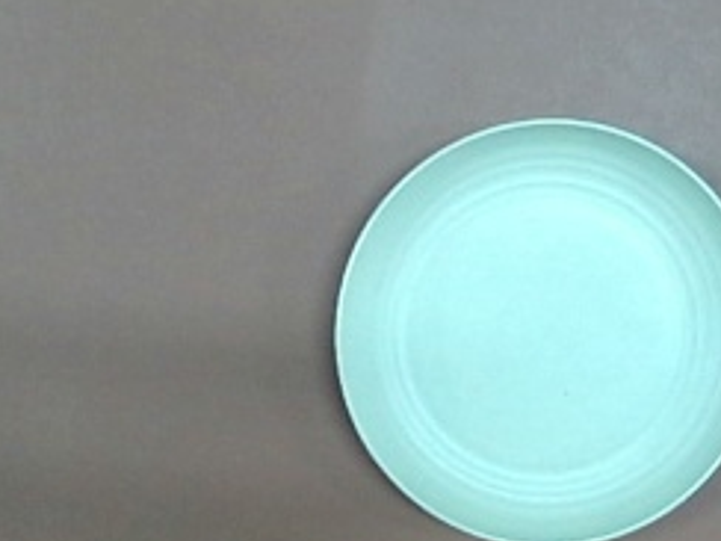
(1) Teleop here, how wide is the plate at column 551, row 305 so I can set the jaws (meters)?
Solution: 0.227 meters
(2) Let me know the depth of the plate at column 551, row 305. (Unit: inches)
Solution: 24.0 inches
